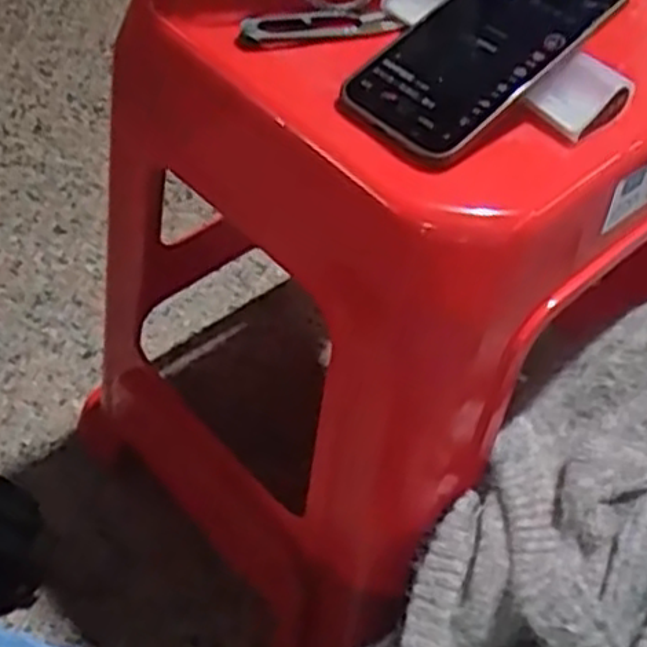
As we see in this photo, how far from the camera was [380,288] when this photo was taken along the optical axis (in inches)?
19.24

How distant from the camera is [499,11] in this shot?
467 millimetres

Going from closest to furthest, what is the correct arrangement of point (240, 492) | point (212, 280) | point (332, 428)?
point (332, 428), point (240, 492), point (212, 280)

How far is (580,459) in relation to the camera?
545 mm

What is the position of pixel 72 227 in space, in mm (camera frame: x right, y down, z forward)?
(-291, -111, 1027)

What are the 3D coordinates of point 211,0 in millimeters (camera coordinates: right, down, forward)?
(-64, -184, 503)

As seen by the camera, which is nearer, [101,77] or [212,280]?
[212,280]

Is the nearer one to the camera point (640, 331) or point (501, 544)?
point (501, 544)

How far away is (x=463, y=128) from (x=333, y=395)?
0.212 meters

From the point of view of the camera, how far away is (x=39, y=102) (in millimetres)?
1133

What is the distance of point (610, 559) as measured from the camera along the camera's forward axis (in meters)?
0.492

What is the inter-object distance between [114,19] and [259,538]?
0.867 m

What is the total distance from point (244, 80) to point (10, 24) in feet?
2.903

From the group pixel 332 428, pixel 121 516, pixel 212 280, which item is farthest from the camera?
pixel 212 280

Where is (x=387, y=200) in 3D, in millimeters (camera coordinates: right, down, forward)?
(31, -60, 429)

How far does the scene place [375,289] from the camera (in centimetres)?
49.2

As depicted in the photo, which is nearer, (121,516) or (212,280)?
(121,516)

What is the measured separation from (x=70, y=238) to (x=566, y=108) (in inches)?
27.46

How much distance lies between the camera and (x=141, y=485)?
80.6cm

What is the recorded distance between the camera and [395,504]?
0.607 metres

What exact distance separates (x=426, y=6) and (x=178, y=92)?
0.482 feet

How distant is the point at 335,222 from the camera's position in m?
0.467

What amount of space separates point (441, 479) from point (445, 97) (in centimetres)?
26.2
